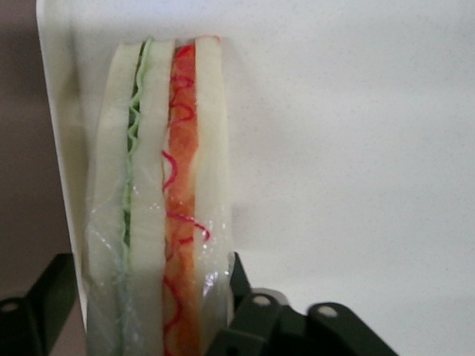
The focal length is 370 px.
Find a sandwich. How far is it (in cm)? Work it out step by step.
Pixel: (158, 204)
Opposite edges: (88, 209), (230, 204)
Size in the image = √((230 - 88)² + (209 - 204)²) = 142 px
Actual size ≈ 5.4 cm
Depth = focal length · actual size / size in the image = 370 · 5.4 / 142 = 14.1 cm
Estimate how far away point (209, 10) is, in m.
0.16
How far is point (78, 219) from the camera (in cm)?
19.9
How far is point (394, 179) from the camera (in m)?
0.20
